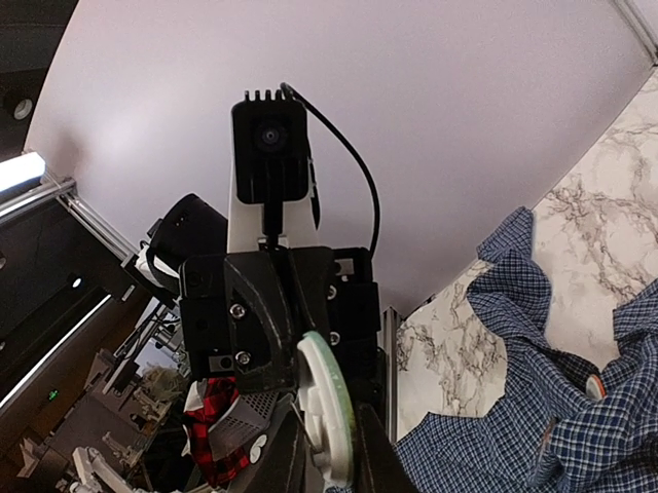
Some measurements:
farther of the spot at pixel (344,110) and the spot at pixel (441,432) = The spot at pixel (344,110).
depth at the spot at pixel (59,370) = 354 cm.
the spot at pixel (425,176) depth (from camera) = 56 cm.
